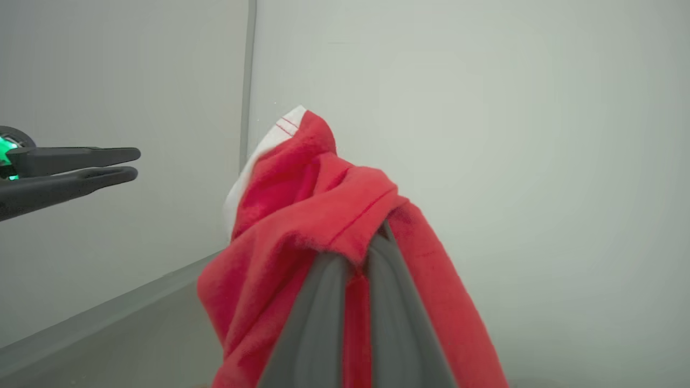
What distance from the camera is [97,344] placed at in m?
0.69

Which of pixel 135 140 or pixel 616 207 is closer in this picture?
pixel 616 207

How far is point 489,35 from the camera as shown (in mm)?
565

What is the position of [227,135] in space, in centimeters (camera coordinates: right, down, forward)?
(-40.8, -20.2, 93.9)

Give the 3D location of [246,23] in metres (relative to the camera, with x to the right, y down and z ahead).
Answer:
(-0.315, -0.550, 0.856)

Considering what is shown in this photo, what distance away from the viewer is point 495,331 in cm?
66.9

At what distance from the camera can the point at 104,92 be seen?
0.62 meters

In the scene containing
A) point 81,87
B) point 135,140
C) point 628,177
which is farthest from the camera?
point 135,140

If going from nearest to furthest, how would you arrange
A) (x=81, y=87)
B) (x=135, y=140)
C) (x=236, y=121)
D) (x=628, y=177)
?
(x=628, y=177) < (x=81, y=87) < (x=135, y=140) < (x=236, y=121)

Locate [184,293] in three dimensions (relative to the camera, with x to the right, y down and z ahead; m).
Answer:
(-0.555, 0.351, 0.923)

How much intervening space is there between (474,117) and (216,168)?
0.83m

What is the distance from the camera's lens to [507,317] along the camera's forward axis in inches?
25.62

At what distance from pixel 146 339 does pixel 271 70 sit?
89.8 centimetres

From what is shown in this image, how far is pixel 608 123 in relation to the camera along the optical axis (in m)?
0.49

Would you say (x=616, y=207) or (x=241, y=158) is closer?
(x=616, y=207)

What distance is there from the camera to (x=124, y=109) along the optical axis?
660 mm

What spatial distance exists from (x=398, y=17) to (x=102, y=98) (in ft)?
2.43

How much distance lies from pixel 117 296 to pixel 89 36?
0.71m

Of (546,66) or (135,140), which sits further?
(135,140)

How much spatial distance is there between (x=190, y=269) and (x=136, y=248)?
0.25m

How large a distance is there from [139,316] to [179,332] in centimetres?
14.5

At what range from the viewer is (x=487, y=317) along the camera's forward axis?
26.59 inches

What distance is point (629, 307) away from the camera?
521 millimetres
